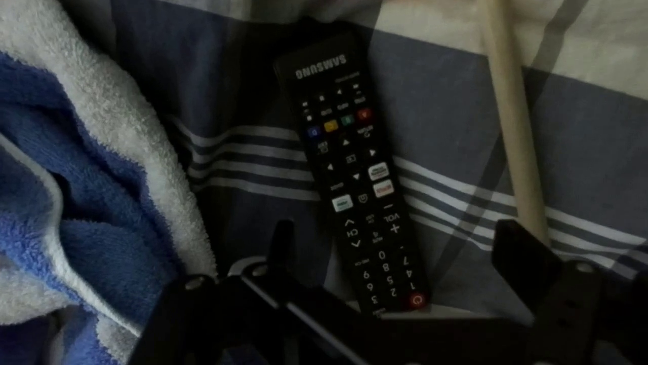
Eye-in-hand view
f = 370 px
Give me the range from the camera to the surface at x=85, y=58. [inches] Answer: 6.8in
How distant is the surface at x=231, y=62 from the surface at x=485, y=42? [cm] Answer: 11.5cm
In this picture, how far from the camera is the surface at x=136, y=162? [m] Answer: 0.203m
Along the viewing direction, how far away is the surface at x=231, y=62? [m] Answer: 0.173m
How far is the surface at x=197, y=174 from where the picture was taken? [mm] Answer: 205mm
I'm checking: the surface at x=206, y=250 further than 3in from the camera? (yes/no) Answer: yes
